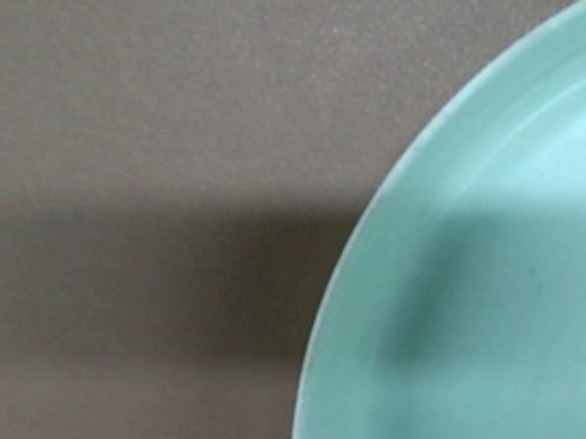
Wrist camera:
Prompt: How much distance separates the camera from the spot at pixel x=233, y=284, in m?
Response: 0.157 meters

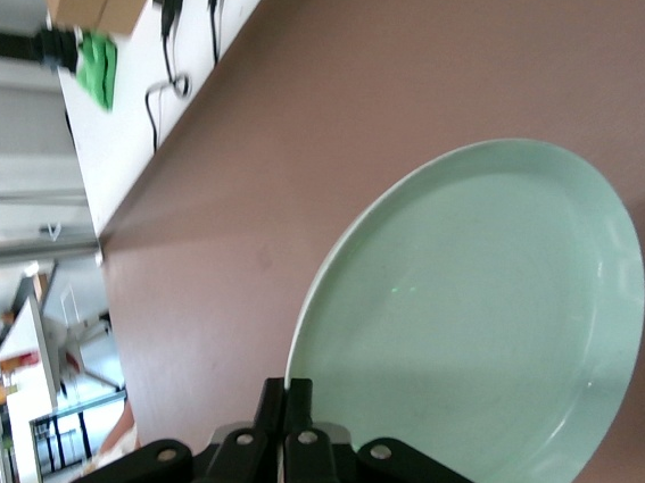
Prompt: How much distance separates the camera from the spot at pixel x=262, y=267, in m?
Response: 0.584 meters

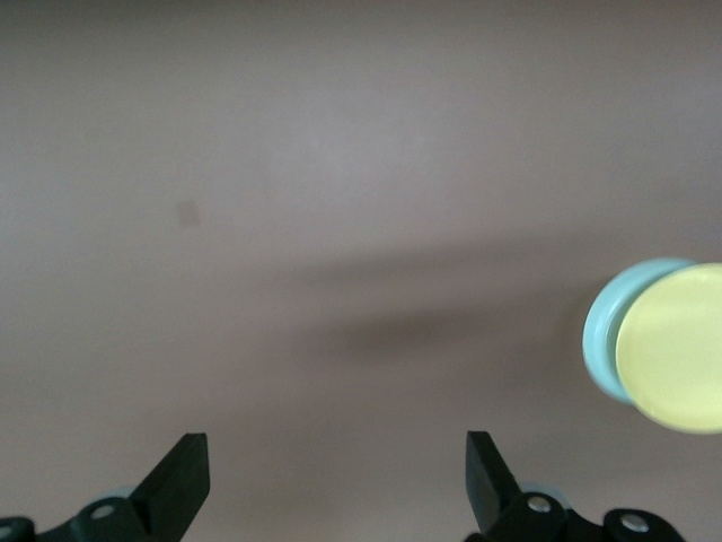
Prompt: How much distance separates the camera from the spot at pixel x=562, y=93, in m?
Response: 0.476 meters

